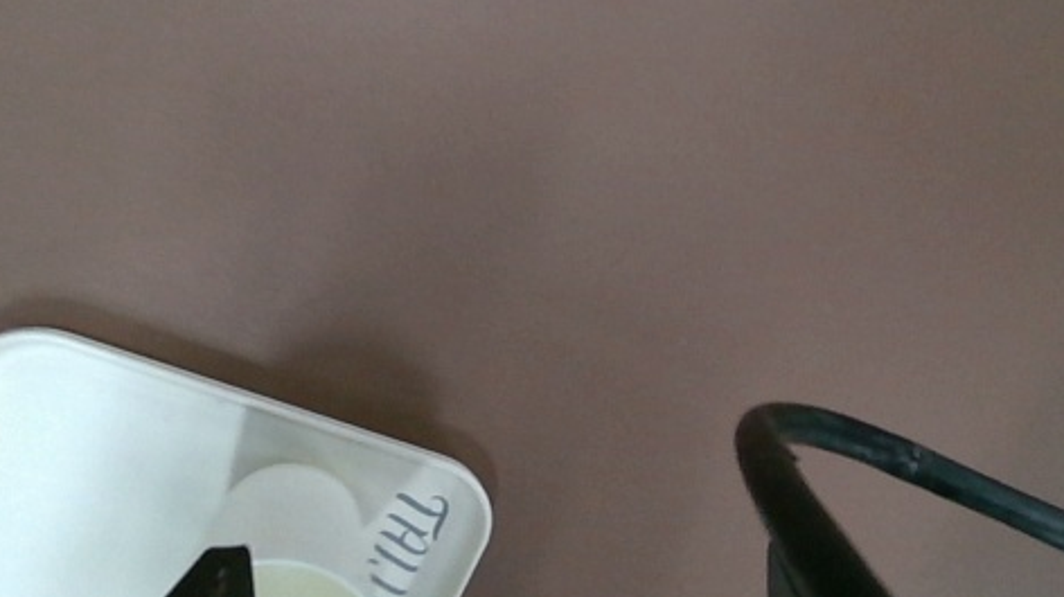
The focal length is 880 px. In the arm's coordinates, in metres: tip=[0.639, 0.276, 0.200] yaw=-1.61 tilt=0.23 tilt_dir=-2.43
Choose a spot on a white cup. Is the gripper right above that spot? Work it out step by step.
White cup: at (298, 521)
Going straight down, the gripper lands at: (453, 246)
Offset right in the picture ≈ -0.068 m
Offset up in the picture ≈ -0.100 m
Picture right, in the arm's axes = (cos(yaw), sin(yaw)) = (cos(-1.61), sin(-1.61)) = (-0.039, -0.999)
Picture up, in the arm's axes = (-sin(yaw), cos(yaw)) = (0.999, -0.039)
Move = offset right × picture right + offset up × picture up = -0.068 × (-0.039, -0.999) + (-0.100) × (0.999, -0.039) = (-0.097, 0.072) m
Goal = tip + move = (0.639, 0.276) + (-0.097, 0.072) = (0.542, 0.348) m
Distance to move = √((-0.097)² + 0.072²) = 0.121 m
Lined up (within 0.02 m)? 0.121 ≥ 0.02, so no
